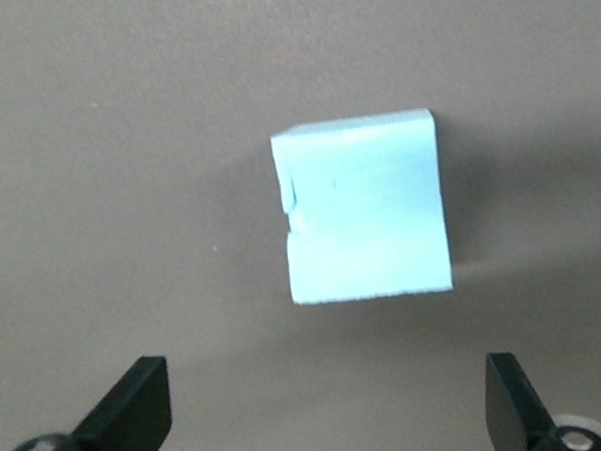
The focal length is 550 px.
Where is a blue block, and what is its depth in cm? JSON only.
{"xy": [361, 184], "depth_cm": 18.7}
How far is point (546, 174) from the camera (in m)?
0.24
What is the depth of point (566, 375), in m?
0.26
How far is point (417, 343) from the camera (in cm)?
26.0
